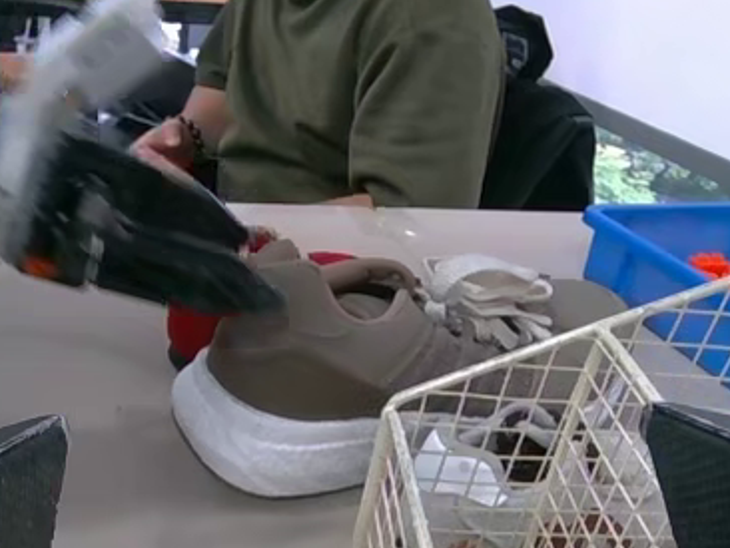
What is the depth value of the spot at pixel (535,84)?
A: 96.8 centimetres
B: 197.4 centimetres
A
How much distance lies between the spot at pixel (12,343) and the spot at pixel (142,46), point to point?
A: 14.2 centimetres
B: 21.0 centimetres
B
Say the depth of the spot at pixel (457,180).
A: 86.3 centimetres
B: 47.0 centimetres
A
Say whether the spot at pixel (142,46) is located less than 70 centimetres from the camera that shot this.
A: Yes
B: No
A
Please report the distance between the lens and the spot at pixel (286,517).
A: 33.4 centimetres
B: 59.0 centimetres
A
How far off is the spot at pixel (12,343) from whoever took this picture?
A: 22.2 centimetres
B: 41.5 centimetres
B
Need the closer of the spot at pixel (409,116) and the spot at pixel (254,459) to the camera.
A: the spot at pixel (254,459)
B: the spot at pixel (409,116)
A
